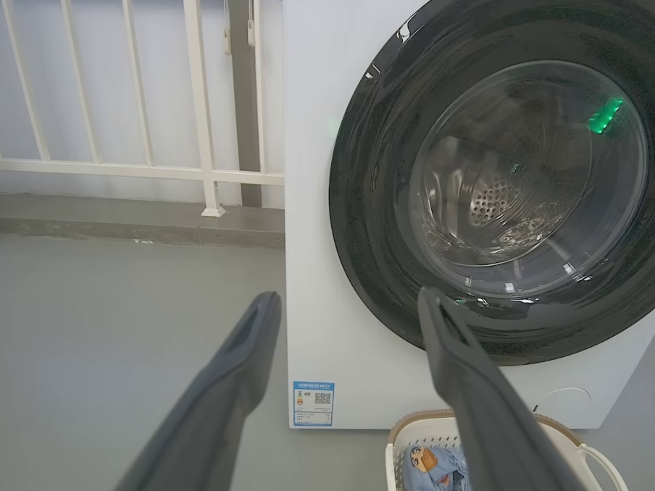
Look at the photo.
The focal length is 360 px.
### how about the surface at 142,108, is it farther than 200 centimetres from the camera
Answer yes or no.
No.

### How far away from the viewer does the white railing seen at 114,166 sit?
~110.4 centimetres.

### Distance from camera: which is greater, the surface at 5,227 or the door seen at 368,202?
The surface at 5,227.

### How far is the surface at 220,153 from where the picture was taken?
~108.4 centimetres.

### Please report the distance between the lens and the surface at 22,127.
~107.5 centimetres.

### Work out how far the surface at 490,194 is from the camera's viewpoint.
~44.7 centimetres.

